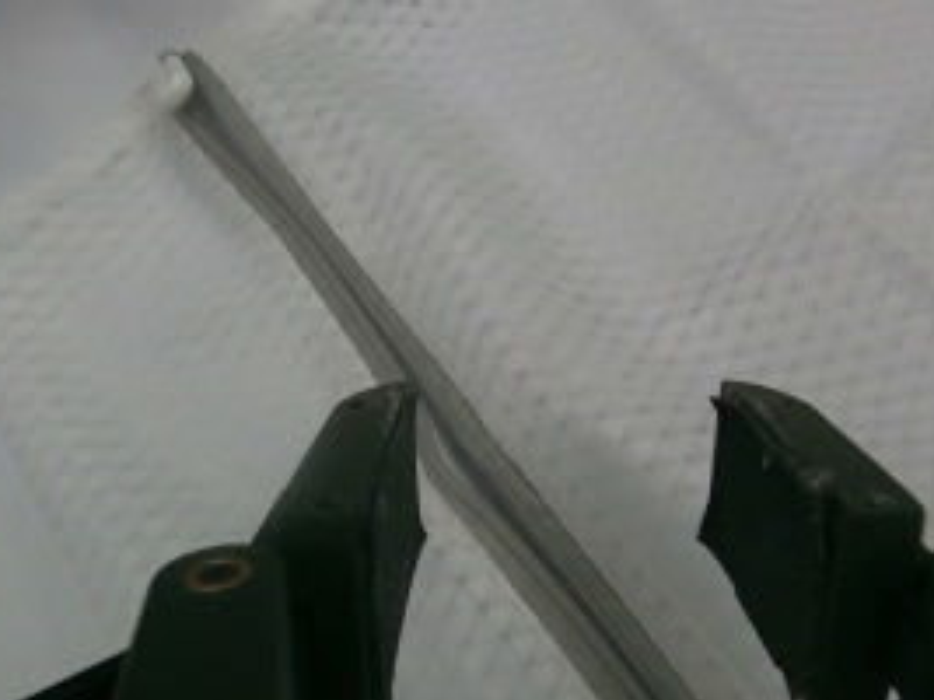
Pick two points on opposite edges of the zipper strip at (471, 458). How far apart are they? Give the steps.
Physical size ≈ 1.5 cm
Endpoints: (436, 486), (494, 441)
Size in the image = sqrt((494 - 436)^2 + (486 - 441)^2) = 73 px
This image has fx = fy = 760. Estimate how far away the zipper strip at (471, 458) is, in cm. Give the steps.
Distance = focal length * physical size / size in the image = 760 * 1.5 / 73 = 15.6 cm
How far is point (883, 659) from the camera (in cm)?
7.6
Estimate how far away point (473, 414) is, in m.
0.163
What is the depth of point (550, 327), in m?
0.166
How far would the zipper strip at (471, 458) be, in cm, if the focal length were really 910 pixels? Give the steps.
Distance = focal length * physical size / size in the image = 910 * 1.5 / 73 = 18.7 cm
